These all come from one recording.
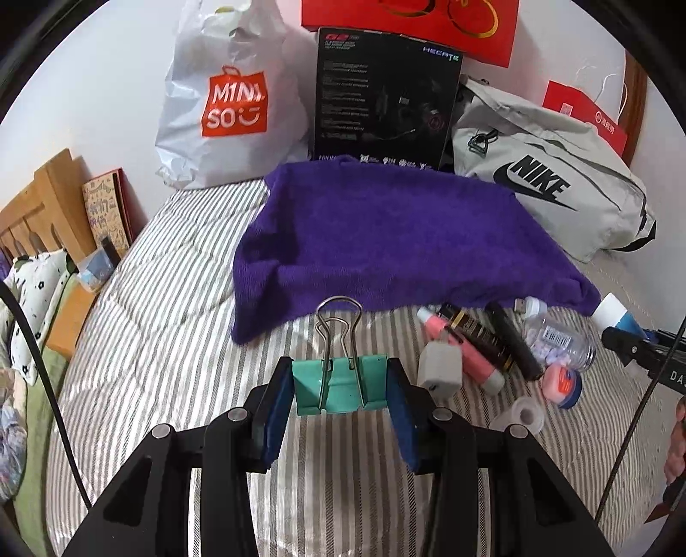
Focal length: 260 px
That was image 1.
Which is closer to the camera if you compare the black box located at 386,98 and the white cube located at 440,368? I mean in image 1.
the white cube
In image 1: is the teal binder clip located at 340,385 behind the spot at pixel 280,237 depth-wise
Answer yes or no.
no
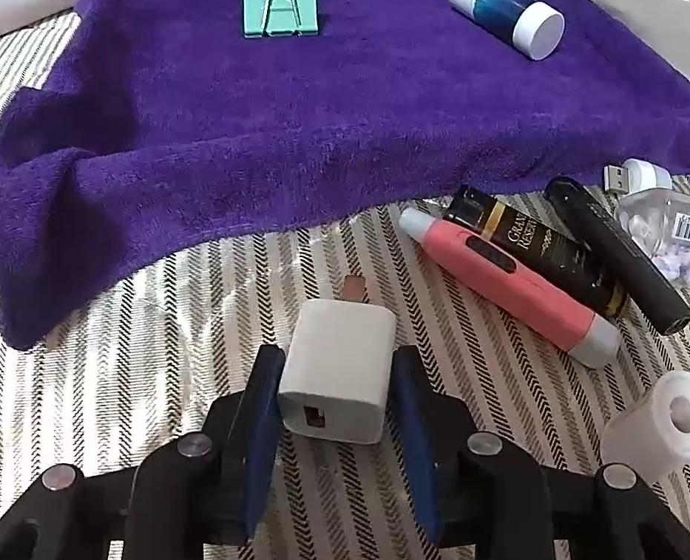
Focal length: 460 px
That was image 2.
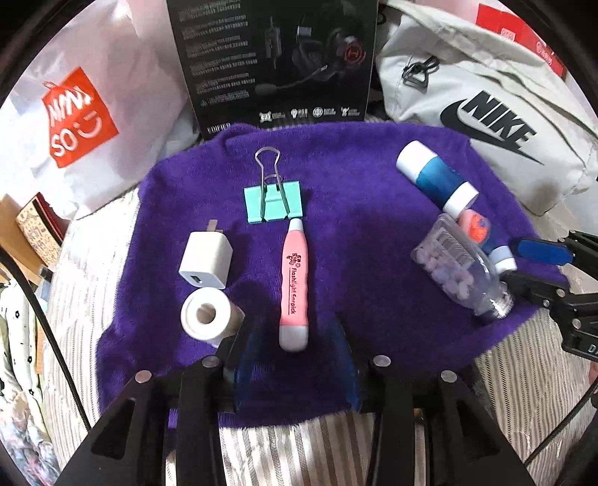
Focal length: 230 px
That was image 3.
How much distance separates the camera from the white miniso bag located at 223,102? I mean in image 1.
around 23.0 centimetres
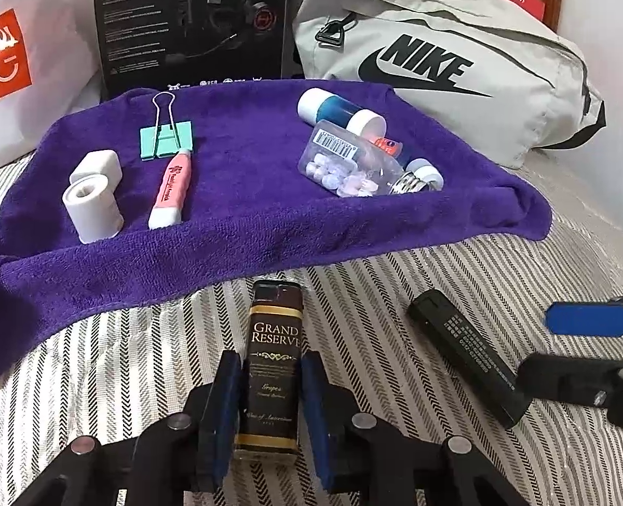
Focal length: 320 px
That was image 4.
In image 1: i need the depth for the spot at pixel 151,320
around 18.9 centimetres
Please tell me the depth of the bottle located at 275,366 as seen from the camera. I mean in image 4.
around 11.5 centimetres
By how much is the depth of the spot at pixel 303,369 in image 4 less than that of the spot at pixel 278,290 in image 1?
7.1 centimetres
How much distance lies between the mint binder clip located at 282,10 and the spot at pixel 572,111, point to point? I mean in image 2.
around 17.1 centimetres
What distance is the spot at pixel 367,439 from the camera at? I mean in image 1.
around 14.3 centimetres
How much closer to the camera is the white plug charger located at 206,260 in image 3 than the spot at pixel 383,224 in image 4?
2.9 centimetres
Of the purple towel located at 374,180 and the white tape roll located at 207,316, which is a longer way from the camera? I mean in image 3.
the purple towel
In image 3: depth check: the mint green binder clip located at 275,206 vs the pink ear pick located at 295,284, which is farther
the mint green binder clip
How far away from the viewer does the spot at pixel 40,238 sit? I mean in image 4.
around 13.6 centimetres
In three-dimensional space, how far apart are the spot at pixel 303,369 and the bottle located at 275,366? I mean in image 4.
around 1.2 centimetres
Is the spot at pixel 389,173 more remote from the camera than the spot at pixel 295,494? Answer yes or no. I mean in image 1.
yes
